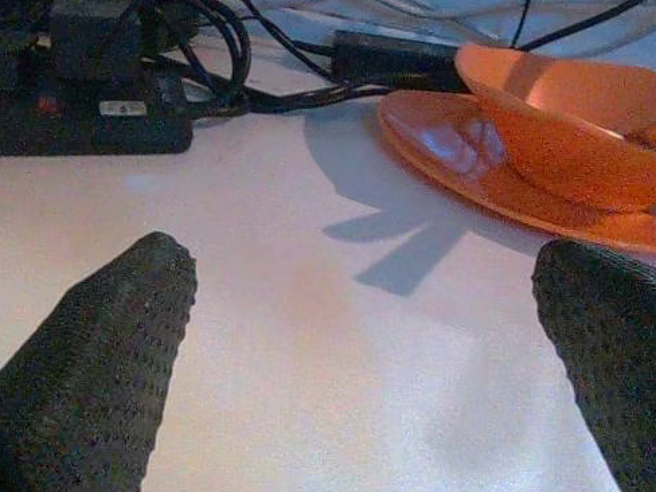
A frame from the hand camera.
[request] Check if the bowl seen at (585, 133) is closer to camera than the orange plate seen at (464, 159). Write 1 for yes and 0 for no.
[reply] 1
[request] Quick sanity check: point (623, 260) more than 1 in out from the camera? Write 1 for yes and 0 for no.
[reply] 1
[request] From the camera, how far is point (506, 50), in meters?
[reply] 0.381 m.
